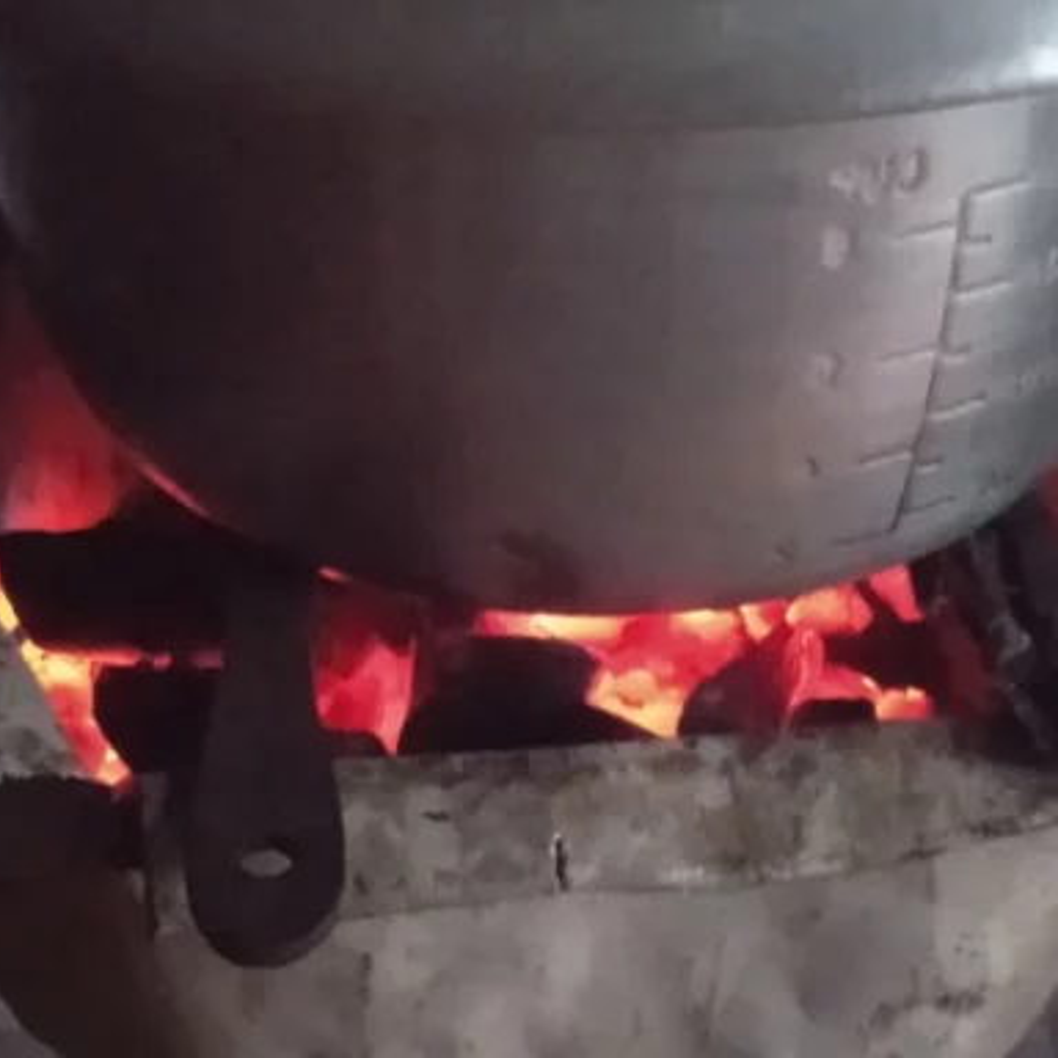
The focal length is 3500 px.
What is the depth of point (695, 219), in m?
0.690
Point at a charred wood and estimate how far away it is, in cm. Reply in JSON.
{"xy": [513, 701], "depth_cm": 84.6}
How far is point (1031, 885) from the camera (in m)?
0.836
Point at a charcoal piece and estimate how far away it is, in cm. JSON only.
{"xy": [177, 717], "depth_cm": 85.1}
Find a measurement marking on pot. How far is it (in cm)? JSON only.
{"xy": [957, 343], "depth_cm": 73.4}
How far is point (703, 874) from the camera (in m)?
0.795
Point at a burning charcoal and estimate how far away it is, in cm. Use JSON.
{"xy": [117, 588], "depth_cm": 87.0}
